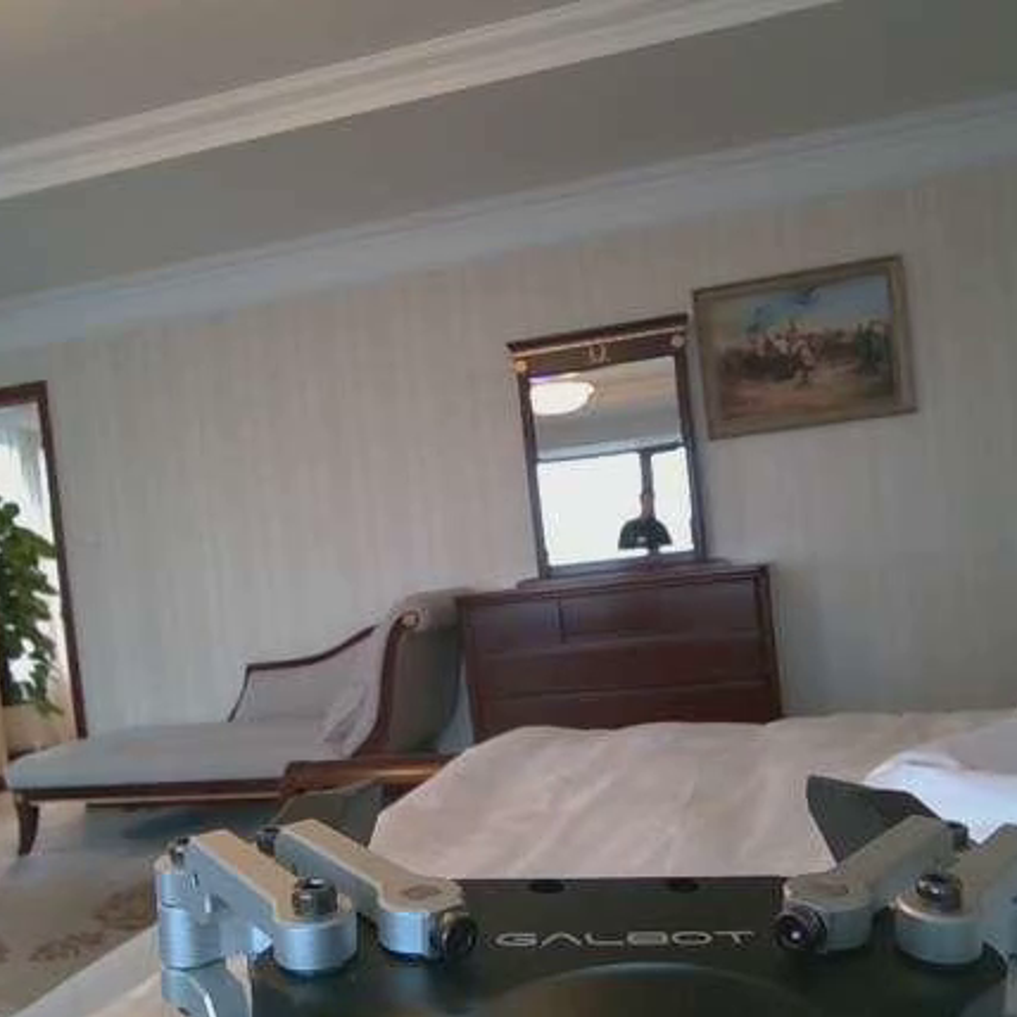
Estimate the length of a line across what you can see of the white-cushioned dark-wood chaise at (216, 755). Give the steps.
True span ≈ 188.6 cm
Opposite edges: (19, 838), (458, 655)
Span in pixels = sqrt((458 - 19)^2 + (838 - 655)^2) = 476 px
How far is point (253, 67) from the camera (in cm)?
285.9
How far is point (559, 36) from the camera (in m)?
2.78
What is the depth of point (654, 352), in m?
3.70
